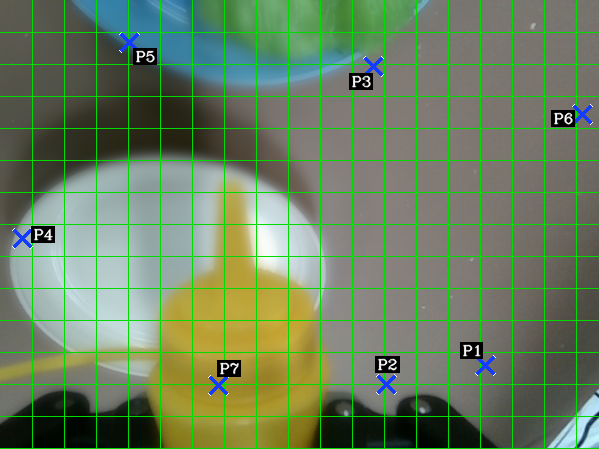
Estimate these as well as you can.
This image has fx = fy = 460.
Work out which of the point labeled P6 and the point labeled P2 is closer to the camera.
The point labeled P6.
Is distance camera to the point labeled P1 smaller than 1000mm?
Yes.
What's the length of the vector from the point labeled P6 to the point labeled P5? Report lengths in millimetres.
272mm.
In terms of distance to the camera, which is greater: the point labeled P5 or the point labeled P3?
The point labeled P3.
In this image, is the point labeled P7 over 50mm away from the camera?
Yes.
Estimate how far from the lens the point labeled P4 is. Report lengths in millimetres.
267mm.
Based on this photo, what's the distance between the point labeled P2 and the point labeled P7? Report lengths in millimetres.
385mm.
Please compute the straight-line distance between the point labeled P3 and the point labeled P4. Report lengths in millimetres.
227mm.
